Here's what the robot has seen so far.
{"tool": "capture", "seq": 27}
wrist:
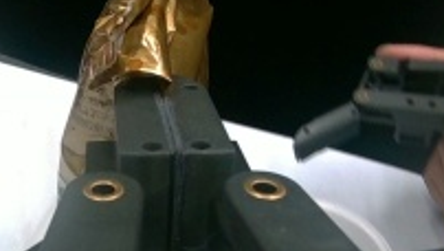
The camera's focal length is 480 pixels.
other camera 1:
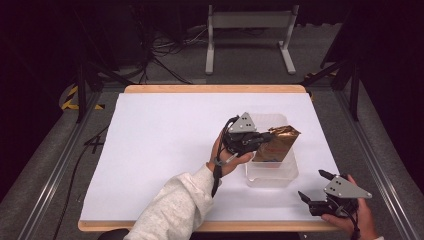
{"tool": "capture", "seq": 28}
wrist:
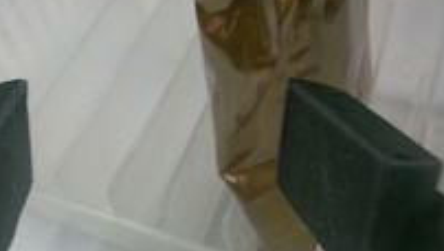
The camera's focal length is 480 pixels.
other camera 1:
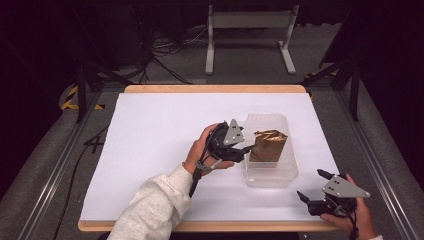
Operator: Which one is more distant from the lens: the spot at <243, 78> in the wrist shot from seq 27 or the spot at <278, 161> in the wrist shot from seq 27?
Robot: spot at <243, 78> in the wrist shot from seq 27
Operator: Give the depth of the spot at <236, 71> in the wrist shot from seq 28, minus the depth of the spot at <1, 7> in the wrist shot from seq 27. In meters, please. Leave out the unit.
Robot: -0.924
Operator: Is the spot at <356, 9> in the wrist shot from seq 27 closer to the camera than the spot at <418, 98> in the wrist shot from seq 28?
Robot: no
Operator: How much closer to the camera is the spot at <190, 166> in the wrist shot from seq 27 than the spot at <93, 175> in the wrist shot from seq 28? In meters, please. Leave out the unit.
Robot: 0.176
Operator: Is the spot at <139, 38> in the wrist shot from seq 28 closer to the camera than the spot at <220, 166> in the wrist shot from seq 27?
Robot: no
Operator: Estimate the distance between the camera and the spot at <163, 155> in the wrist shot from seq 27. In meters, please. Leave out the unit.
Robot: 0.085
